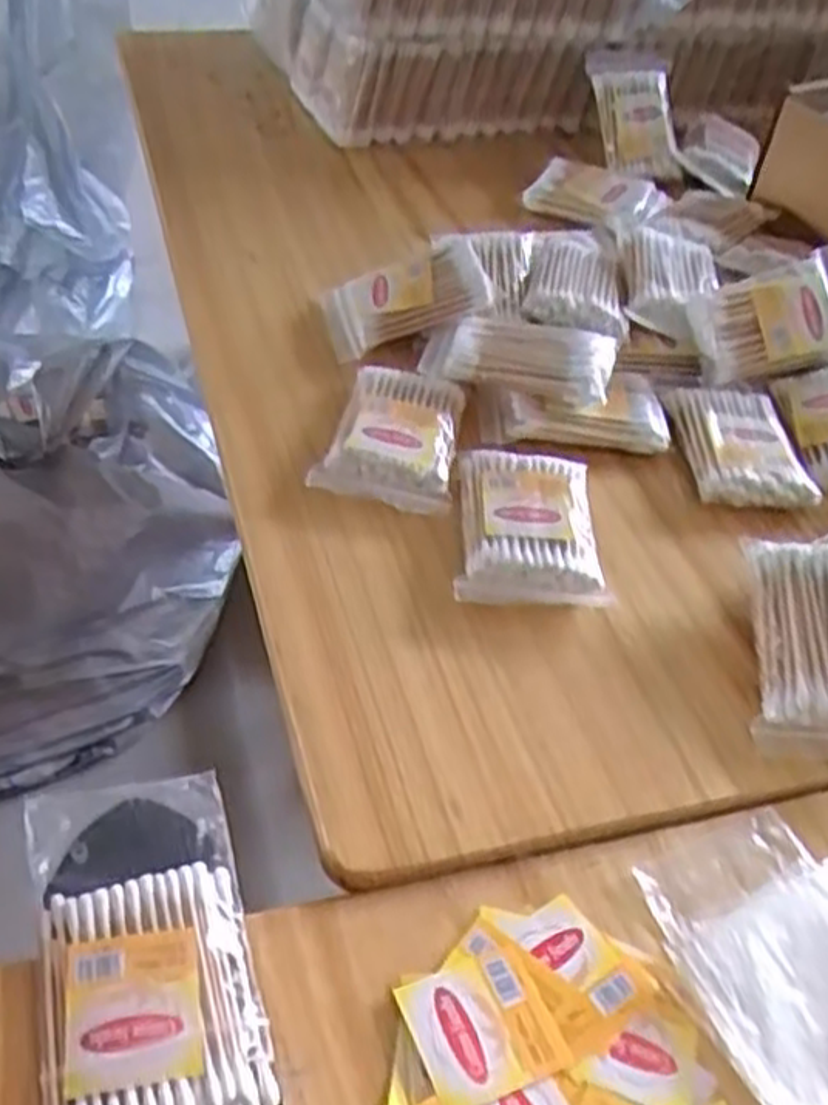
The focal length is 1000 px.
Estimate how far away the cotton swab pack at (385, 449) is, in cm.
47.6
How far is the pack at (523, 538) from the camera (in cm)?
44.1
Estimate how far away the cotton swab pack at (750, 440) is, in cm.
48.9
